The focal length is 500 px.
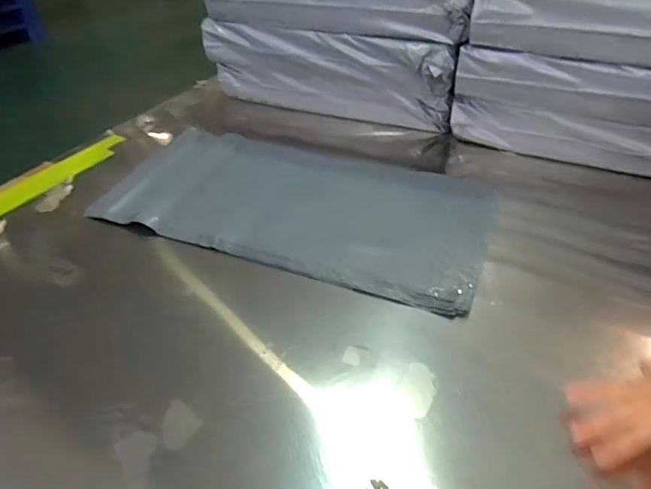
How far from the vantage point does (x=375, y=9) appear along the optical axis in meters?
1.027

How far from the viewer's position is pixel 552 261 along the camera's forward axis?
1110 mm

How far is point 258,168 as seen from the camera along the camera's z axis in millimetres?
1059

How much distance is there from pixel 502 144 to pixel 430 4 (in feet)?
1.068

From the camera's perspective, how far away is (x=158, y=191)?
1.021 meters

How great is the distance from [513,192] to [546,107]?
192 mm

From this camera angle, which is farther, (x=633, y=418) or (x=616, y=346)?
(x=616, y=346)

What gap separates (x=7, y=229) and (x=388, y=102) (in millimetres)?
853

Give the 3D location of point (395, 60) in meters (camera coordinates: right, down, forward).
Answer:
(0.149, -0.394, 1.066)

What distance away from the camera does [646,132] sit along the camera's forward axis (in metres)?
0.943

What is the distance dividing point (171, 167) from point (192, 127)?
0.188 m

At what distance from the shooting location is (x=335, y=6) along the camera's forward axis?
1056 millimetres

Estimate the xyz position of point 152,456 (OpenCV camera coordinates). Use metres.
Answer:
(-0.207, 0.252, 0.593)

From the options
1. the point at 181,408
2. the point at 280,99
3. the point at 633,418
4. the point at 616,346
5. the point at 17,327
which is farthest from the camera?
the point at 280,99

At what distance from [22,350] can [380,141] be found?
0.892 meters

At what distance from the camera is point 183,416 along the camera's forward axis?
0.632m

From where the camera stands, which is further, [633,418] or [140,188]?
[140,188]

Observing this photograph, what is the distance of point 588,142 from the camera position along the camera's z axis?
1004mm

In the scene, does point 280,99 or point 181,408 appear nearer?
point 181,408

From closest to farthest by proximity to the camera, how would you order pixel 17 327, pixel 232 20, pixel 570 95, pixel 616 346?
1. pixel 17 327
2. pixel 570 95
3. pixel 616 346
4. pixel 232 20

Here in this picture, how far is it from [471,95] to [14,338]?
0.951m

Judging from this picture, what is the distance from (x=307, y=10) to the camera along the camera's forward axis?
43.02 inches

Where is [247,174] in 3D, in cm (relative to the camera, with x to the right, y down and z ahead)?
(-16.4, -14.8, 104.6)
